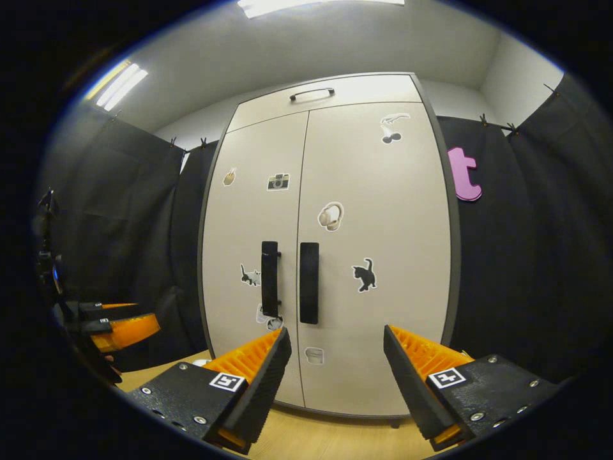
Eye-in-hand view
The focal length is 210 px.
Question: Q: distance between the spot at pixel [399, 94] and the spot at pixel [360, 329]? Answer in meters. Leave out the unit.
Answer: 0.576

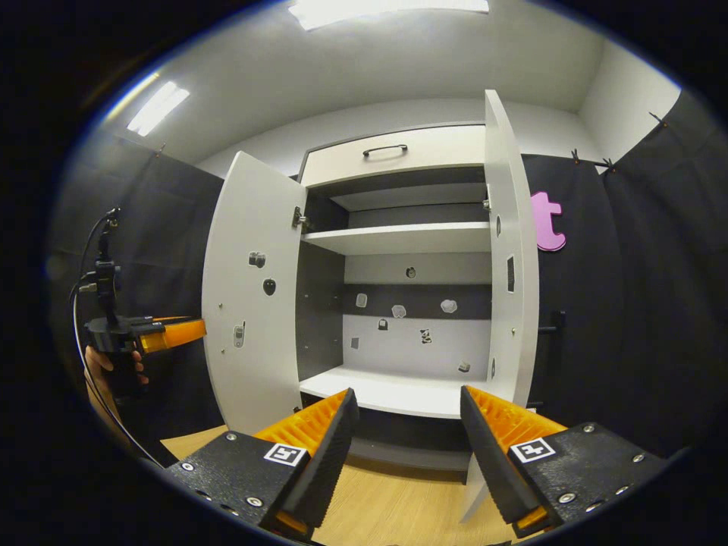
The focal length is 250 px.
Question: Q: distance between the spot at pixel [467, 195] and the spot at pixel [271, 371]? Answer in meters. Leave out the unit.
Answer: 0.766

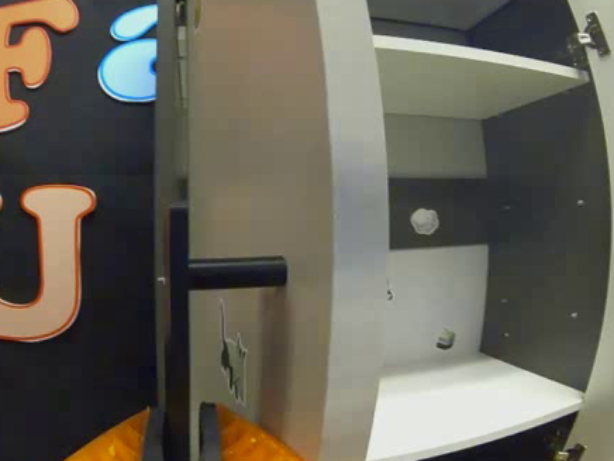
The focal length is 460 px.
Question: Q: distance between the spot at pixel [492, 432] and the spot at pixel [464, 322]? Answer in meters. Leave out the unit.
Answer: 0.360

